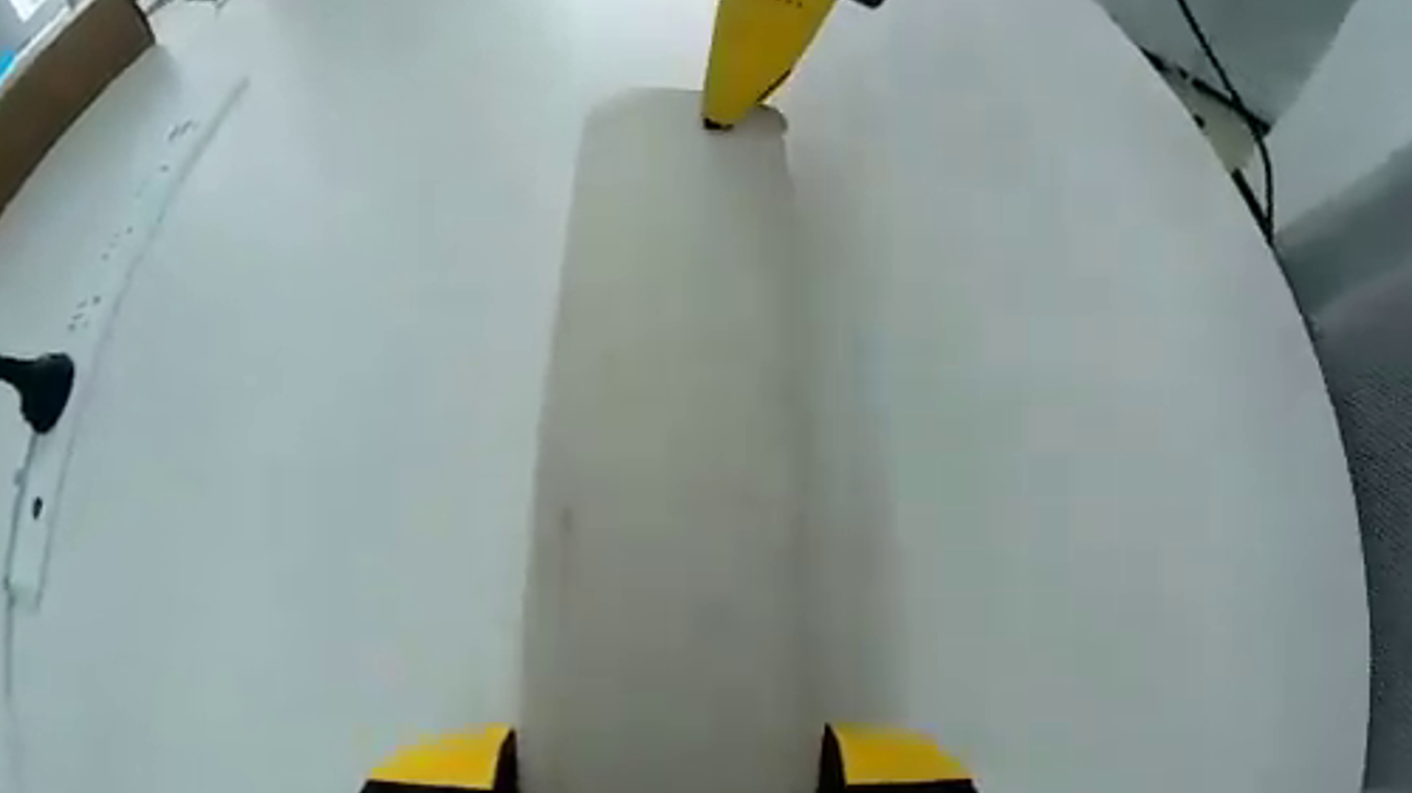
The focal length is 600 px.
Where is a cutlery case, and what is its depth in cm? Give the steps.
Position in the image: (665, 594)
Edges: (529, 572), (811, 572)
Apparent size = 811 - 529 = 282 px
True size ≈ 5.2 cm
Distance = focal length · true size / apparent size = 600 · 5.2 / 282 = 11.1 cm
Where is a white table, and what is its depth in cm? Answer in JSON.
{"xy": [289, 424], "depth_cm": 14.8}
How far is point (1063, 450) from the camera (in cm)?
14.8
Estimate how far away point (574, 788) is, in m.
0.090
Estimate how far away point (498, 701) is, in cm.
12.5
